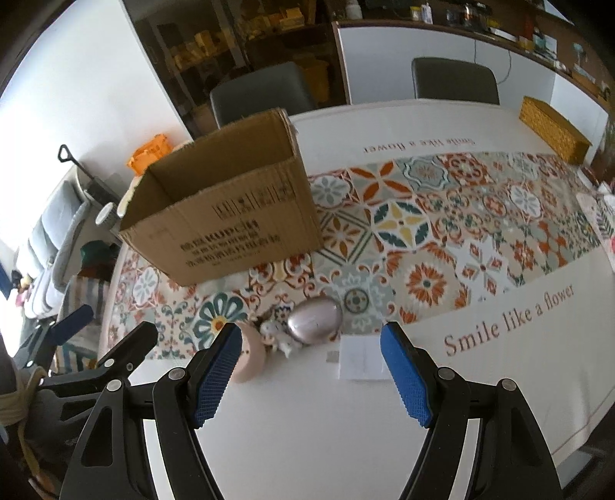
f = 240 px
Work out how far the surface at (233,152) is from the surface at (224,180).
=> Around 0.055 meters.
For this image, determine the depth of the surface at (370,285).
=> Roughly 0.283 meters from the viewpoint.
Who's farther from the camera here, the surface at (367,227) or the surface at (437,392)?
=> The surface at (367,227) is deeper.
Find the depth of the surface at (233,152).
=> 0.309 meters from the camera.
Which is nearer in depth, the surface at (224,180) or the surface at (314,436)?
=> The surface at (314,436) is nearer the lens.
